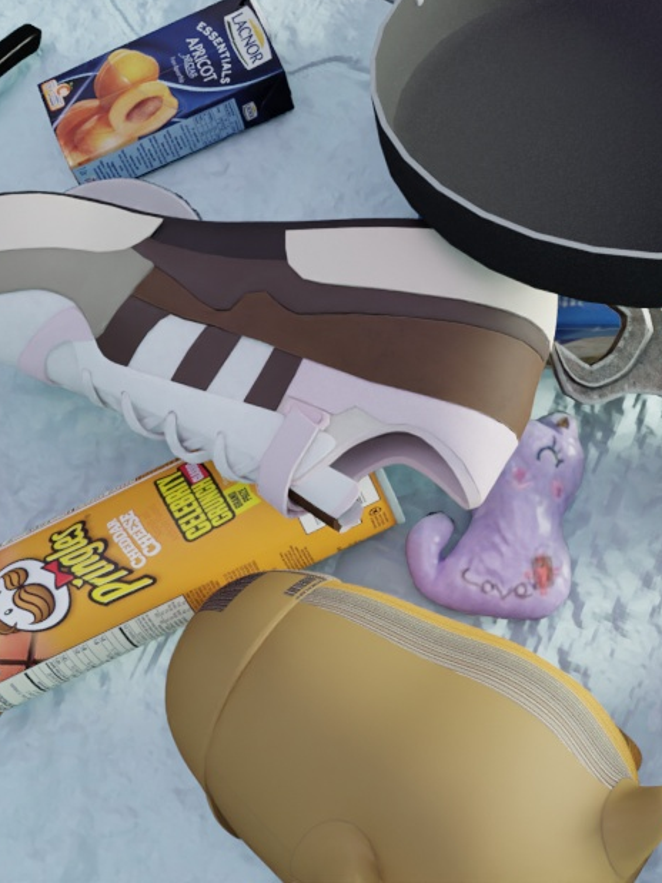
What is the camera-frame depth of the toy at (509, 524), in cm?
61.0
